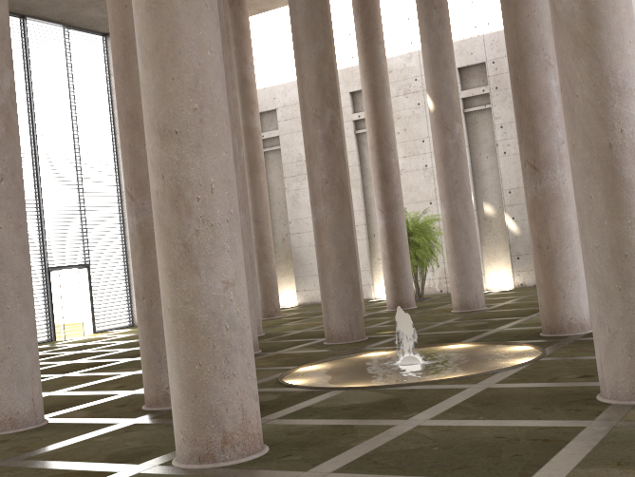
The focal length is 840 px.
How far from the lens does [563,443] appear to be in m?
6.86

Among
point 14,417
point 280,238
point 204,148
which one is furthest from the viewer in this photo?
point 280,238

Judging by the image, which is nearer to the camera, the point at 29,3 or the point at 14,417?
the point at 14,417

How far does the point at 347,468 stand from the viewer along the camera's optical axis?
687 cm

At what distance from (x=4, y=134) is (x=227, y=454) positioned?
18.3 feet

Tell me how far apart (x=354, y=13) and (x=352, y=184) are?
7567mm

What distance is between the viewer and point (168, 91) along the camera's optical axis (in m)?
7.58

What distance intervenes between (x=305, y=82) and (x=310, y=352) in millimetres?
5254

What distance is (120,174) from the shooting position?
3006 centimetres

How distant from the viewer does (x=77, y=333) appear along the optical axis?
96.2ft

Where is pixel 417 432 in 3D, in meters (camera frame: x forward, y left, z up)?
(7.87, -0.92, -1.79)

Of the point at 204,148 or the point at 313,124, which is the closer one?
the point at 204,148

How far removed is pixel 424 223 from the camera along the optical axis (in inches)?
1029

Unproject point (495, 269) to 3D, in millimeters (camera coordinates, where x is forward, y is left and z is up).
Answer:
(27264, -5795, -997)

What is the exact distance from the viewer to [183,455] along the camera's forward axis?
25.0 feet

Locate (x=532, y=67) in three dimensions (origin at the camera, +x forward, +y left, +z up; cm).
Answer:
(1371, -356, 281)

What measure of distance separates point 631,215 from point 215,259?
3953mm

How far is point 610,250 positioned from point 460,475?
117 inches

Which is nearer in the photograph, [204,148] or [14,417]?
[204,148]

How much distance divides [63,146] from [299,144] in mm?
8274

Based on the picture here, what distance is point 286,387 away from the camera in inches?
458

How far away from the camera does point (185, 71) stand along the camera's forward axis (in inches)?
299

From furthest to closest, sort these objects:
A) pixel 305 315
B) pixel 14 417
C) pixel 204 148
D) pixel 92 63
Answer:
pixel 92 63, pixel 305 315, pixel 14 417, pixel 204 148
